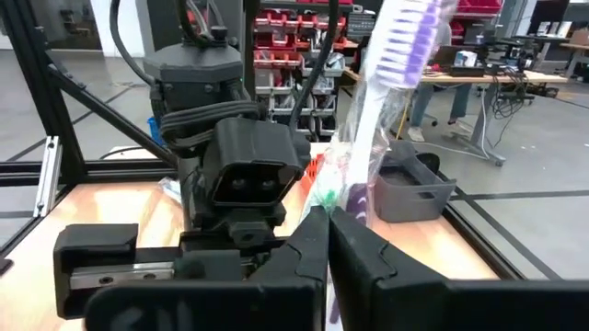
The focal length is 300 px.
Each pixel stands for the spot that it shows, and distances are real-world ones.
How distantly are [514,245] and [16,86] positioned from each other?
225.37 inches

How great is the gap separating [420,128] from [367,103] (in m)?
3.351

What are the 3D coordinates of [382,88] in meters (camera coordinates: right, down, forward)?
(0.033, -0.030, 0.115)

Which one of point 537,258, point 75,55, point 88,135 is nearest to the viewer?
point 537,258

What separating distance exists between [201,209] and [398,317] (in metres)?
0.152

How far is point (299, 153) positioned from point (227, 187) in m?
0.046

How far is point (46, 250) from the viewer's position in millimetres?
445

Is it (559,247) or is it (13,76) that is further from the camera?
(13,76)

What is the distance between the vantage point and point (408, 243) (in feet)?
1.611

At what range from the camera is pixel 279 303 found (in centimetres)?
3.5

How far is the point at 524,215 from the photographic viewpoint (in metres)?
2.010

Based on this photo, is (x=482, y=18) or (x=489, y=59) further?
(x=482, y=18)

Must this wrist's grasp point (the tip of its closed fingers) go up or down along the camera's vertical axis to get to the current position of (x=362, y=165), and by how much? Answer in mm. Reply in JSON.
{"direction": "up", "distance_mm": 19}

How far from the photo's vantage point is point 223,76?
0.639ft

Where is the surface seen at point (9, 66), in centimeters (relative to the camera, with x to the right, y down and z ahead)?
(-461.5, -161.1, 474.9)

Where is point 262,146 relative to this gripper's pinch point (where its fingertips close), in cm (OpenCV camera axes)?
(-2.9, -3.0, 5.7)

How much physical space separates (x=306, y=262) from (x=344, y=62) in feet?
8.023

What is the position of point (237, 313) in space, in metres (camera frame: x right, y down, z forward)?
(-0.007, 0.018, 0.035)

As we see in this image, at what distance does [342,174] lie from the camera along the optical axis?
0.112 m

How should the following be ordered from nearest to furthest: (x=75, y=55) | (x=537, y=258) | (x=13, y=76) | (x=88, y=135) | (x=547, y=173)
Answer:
1. (x=537, y=258)
2. (x=547, y=173)
3. (x=88, y=135)
4. (x=13, y=76)
5. (x=75, y=55)

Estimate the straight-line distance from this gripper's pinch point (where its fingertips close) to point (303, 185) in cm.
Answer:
52.0

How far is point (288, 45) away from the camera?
213.5cm

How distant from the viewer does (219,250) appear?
158 millimetres

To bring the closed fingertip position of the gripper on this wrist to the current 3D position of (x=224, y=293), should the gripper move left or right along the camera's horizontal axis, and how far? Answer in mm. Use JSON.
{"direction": "left", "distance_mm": 19}

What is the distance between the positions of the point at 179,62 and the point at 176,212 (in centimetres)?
40.9

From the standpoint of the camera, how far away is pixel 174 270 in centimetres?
15.2

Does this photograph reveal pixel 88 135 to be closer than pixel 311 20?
No
